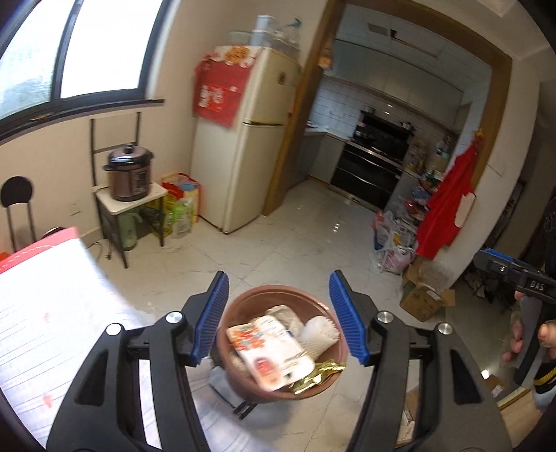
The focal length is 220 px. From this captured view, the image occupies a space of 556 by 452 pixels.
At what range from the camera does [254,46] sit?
956 millimetres

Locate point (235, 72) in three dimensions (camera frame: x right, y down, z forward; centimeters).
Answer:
(-27.0, -95.2, 108.7)

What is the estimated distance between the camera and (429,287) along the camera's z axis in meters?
1.326

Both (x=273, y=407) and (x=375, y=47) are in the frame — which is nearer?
(x=273, y=407)

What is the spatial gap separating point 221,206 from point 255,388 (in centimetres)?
140.0

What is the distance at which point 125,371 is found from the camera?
0.155 ft

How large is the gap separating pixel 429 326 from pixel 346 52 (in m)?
3.623

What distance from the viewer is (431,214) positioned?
4.638 feet

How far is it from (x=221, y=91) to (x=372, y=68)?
2.547 meters

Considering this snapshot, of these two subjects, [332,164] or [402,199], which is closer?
[402,199]

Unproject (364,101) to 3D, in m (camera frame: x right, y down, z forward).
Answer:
(1.338, -1.933, 2.767)

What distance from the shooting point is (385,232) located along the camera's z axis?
6.647 feet

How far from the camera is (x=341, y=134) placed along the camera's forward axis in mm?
2965

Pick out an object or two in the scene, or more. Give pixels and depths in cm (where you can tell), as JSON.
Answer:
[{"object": "brown round bin", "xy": [241, 383], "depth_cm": 27.9}, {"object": "gold wrapper", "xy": [320, 376], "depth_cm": 30.6}, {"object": "white foam net", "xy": [317, 335]}]

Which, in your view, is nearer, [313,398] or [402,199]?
[313,398]

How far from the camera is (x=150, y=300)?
100.4cm

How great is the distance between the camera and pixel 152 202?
1290mm

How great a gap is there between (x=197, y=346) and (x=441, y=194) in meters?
1.847
